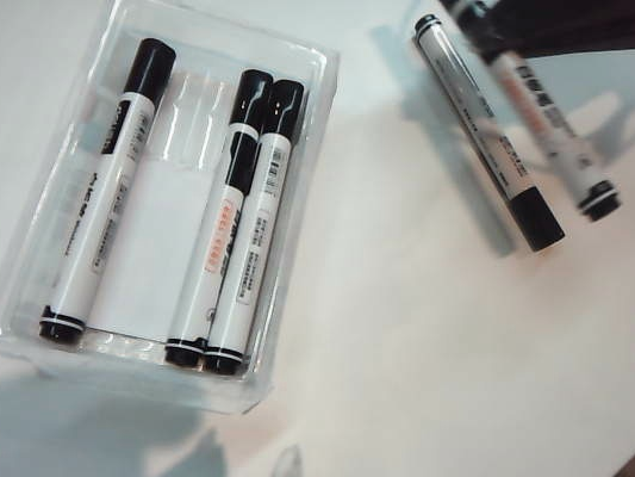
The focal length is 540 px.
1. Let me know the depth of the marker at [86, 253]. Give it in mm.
215 mm.
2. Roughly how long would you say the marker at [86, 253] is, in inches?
5.6 in.
